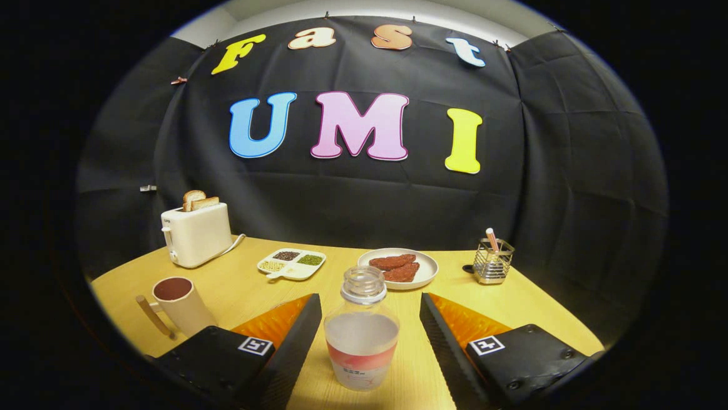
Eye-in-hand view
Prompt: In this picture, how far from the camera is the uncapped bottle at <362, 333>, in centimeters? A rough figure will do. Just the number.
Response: 12

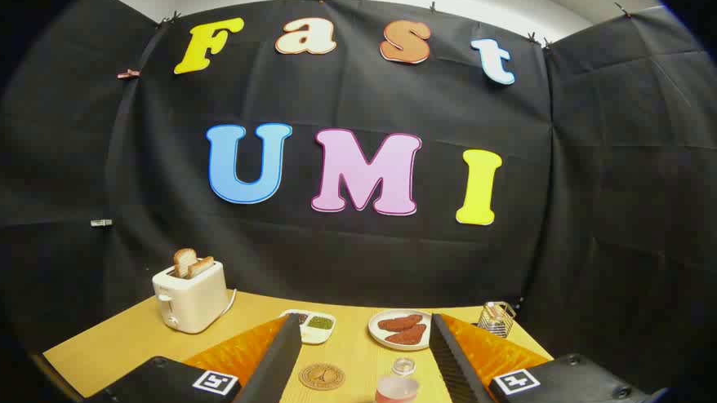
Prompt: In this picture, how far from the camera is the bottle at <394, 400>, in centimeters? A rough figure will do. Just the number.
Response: 26

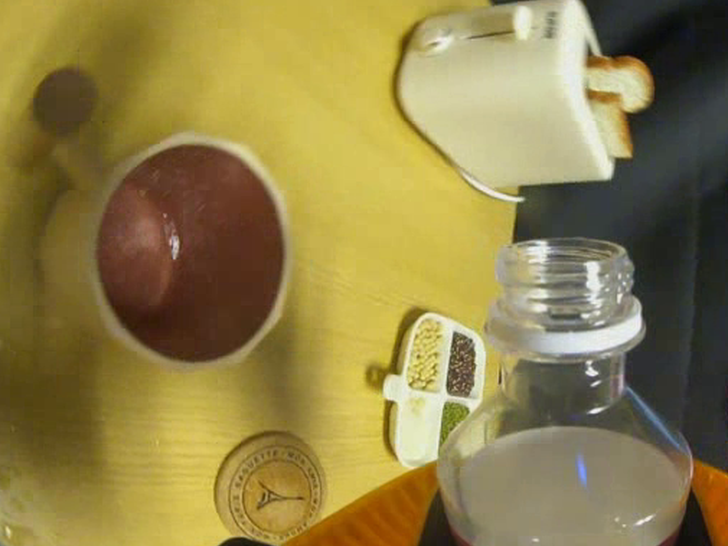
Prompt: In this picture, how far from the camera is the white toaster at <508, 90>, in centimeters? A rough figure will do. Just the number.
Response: 33

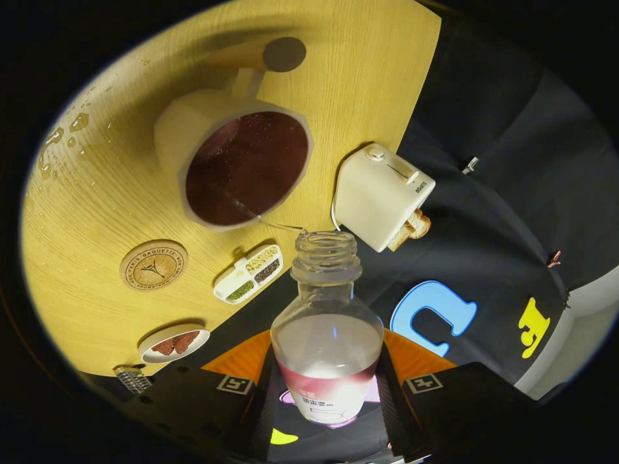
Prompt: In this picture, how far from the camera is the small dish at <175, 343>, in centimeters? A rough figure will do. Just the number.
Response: 31

